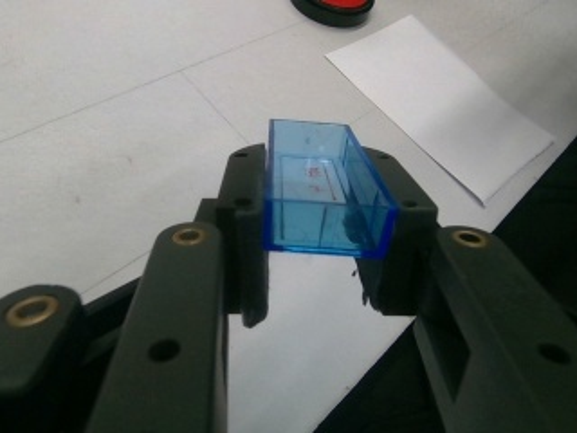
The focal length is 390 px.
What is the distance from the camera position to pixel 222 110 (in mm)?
237

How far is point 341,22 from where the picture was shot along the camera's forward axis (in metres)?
0.300

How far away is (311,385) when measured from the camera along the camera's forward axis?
6.75 inches

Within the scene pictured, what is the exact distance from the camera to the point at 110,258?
17.8cm

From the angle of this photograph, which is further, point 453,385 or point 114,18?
point 114,18

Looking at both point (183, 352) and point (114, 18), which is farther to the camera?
point (114, 18)

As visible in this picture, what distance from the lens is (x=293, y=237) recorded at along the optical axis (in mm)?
86

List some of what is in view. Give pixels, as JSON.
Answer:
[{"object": "clear blue cap", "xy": [325, 188]}]

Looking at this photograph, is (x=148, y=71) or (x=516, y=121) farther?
(x=516, y=121)

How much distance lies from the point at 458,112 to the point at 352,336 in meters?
0.191

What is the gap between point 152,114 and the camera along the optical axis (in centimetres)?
22.4

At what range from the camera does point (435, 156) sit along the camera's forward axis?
0.851 feet

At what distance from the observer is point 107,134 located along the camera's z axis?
21.0 centimetres

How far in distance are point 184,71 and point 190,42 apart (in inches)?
1.11

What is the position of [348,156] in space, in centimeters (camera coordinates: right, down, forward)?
(1.9, -1.9, 12.3)

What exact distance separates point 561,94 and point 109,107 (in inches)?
13.78

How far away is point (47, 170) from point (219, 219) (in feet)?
0.497

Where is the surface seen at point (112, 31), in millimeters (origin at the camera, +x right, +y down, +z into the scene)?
(-113, -119, 248)
